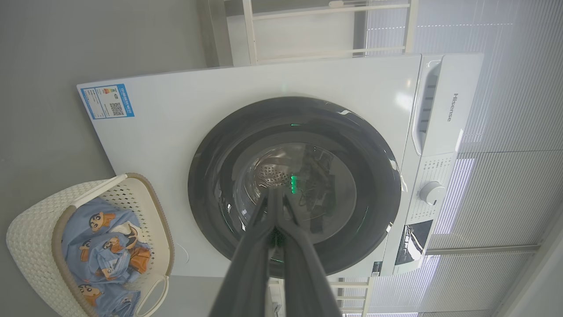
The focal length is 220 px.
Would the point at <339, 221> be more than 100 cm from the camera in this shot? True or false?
False.
